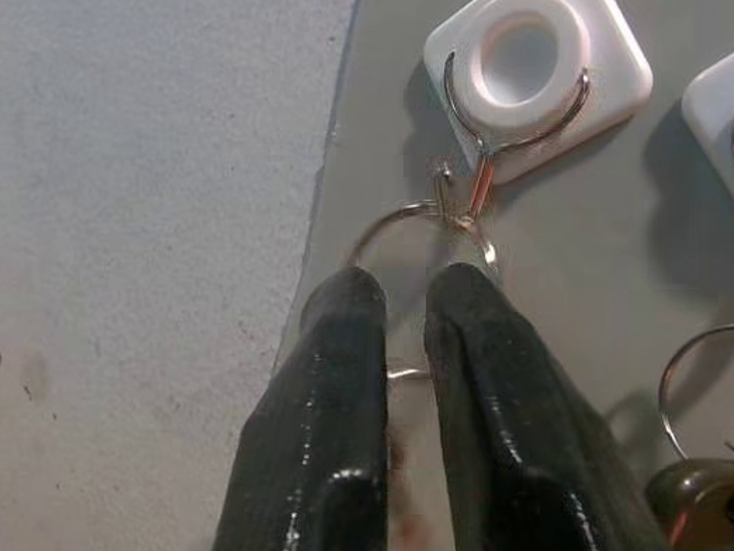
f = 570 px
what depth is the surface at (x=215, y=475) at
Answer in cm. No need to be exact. About 20 cm from the camera.
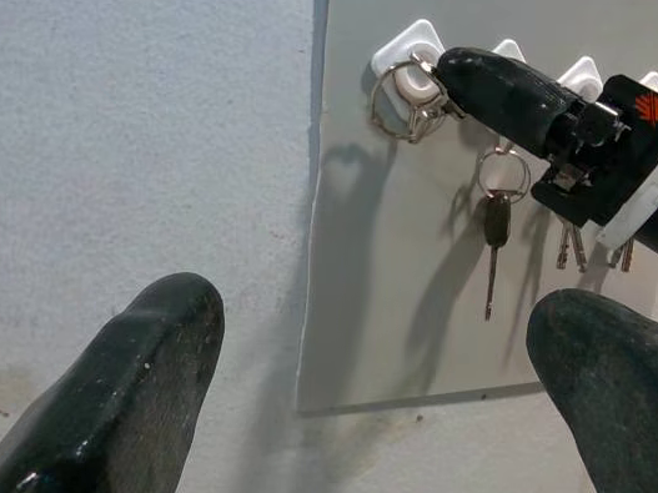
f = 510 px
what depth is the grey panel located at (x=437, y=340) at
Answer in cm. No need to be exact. About 32 cm from the camera.
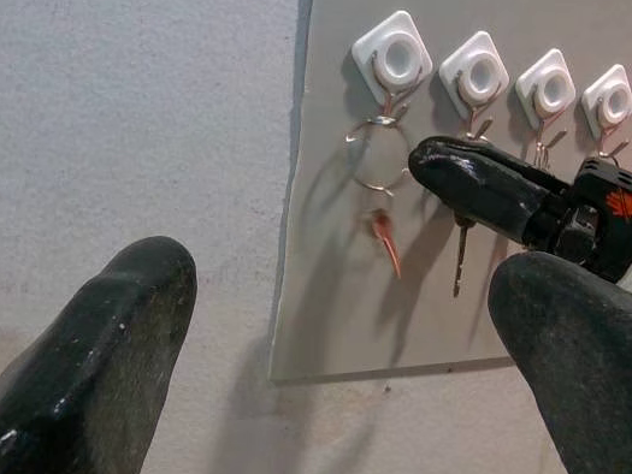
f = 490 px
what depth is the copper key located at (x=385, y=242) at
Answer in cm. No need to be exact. About 30 cm from the camera.
